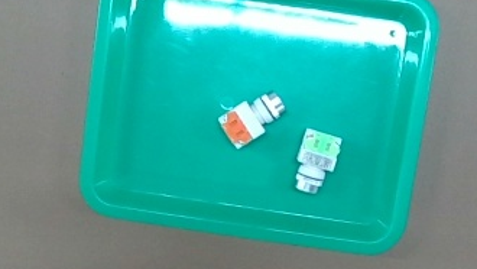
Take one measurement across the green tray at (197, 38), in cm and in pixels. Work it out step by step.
Real size ≈ 32.9 cm
Opposite edges: (92, 80), (421, 127)
Size in the image = √((421 − 92)² + (127 − 80)²) = 332 px
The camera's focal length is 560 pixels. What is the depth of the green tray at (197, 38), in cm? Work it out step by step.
Distance from the camera = focal length × real size ÷ size in the image = 560 × 32.9 ÷ 332 = 55.5 cm
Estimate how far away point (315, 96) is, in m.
0.579
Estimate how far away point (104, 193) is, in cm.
57.2
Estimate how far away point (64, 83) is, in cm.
58.6
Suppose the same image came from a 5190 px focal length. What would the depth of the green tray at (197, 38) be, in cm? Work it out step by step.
Distance from the camera = focal length × real size ÷ size in the image = 5190 × 32.9 ÷ 332 = 514.3 cm
